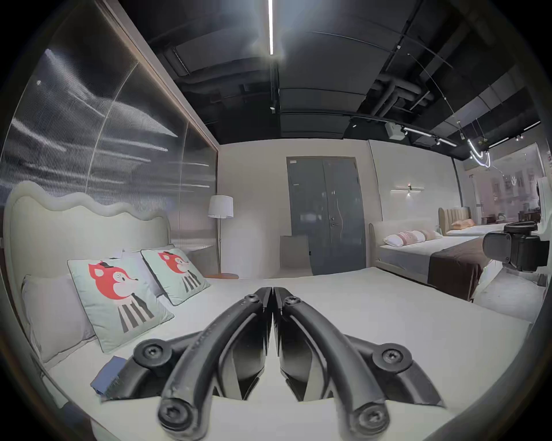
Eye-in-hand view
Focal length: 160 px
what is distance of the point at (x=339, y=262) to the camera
About 287.9 cm.
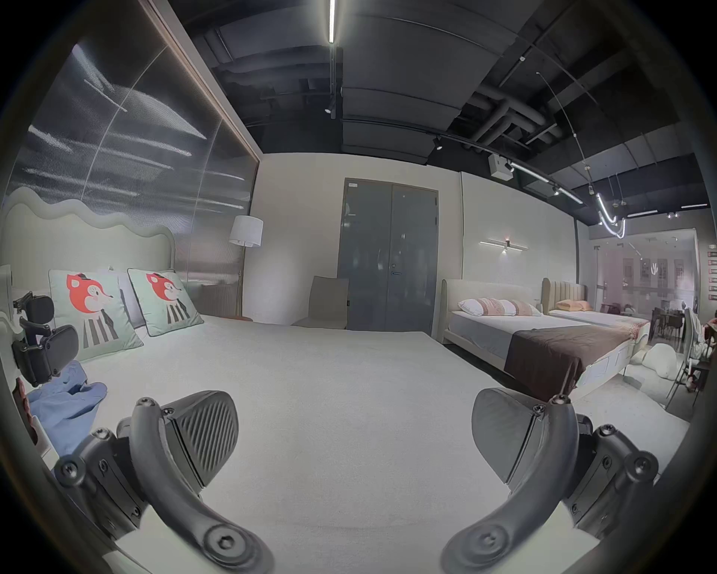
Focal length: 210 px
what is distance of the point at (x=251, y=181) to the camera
About 265.3 cm.
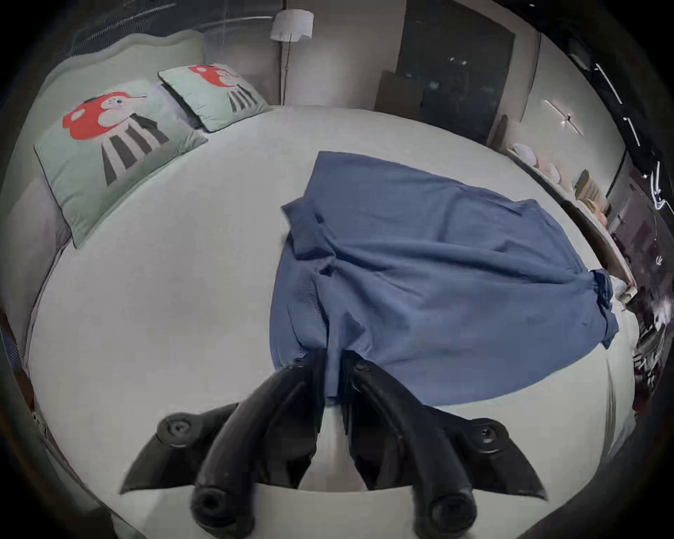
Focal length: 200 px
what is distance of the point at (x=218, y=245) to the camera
About 16.9 cm.
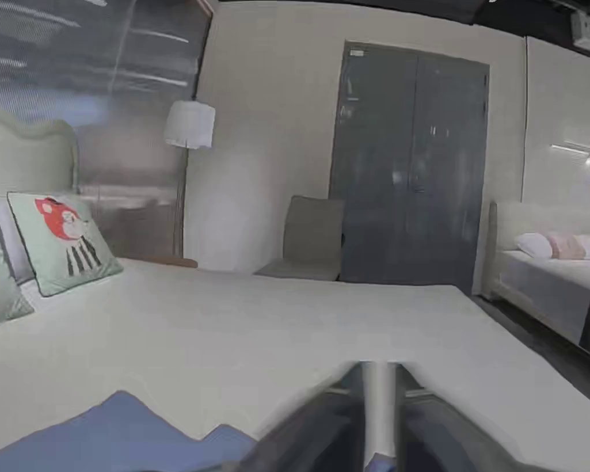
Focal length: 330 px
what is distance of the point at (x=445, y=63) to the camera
About 259.6 cm.
